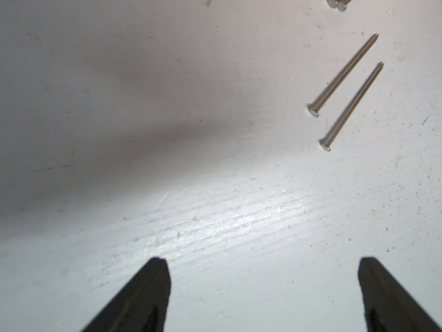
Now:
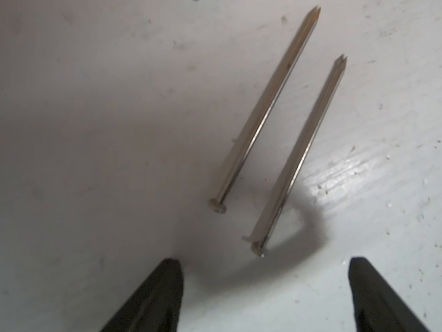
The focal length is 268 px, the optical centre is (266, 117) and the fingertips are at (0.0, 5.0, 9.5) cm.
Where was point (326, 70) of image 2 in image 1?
[374, 66]
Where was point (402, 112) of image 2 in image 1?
[399, 102]
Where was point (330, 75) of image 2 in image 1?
[375, 69]
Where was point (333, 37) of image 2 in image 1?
[379, 51]
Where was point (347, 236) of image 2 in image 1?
[361, 160]
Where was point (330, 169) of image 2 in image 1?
[363, 118]
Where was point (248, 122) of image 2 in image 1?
[336, 77]
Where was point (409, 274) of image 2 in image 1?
[384, 198]
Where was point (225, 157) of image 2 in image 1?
[322, 90]
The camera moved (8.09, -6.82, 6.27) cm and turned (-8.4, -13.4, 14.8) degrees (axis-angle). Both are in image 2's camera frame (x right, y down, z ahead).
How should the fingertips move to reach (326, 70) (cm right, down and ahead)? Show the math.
Same point in image 1: (374, 66)
Lens distortion: small
With the camera's turn undone = (374, 66) rotated by (8.4, 13.4, -14.8) degrees = (437, -26)
Disparity in x = 437 − 326 = 111 px
Pixels from centre = 437 − 266 = 171 px
Depth = (focal length × move right − pixels from centre × move ahead) / disparity = (268 × 8.09 − 171 × 6.27) / 111 = (2168.12 − 1072.17) / 111 = 1095.95 / 111 = 9.9 cm
Right of the camera = (x − centre x) × depth / focal length = (326 − 266) × 9.9 / 268 = 2.2 cm
Down from the camera = (y − centre y) × depth / focal length = (70 − 117) × 9.9 / 268 = -1.7 cm
From the fingertips = (right, down, depth) − fingertips = (2.2, -1.7, 9.9) − (0.0, 5.0, 9.5) = (2.2, -6.7, 0.4) cm
Between the fingers? no
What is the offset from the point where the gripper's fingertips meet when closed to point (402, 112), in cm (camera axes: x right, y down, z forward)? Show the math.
Same point in image 1: (399, 102)
Lens distortion: small
With the camera's turn undone = (399, 102) rotated by (8.4, 13.4, -14.8) degrees = (479, 7)
Disparity in y = 7 − 112 = -105 px
Pixels from centre = 7 − 117 = -110 px
Depth = (focal length × move down − pixels from centre × move ahead) / disparity = (268 × (-6.82) − (-110) × 6.27) / (-105) = (-1827.76 − (-689.7)) / (-105) = -1138.06 / (-105) = 10.8 cm
Right of the camera = (x − centre x) × depth / focal length = (402 − 266) × 10.8 / 268 = 5.5 cm
Down from the camera = (y − centre y) × depth / focal length = (112 − 117) × 10.8 / 268 = -0.2 cm
From the fingertips = (right, down, depth) − fingertips = (5.5, -0.2, 10.8) − (0.0, 5.0, 9.5) = (5.5, -5.2, 1.3) cm
Between the fingers? no
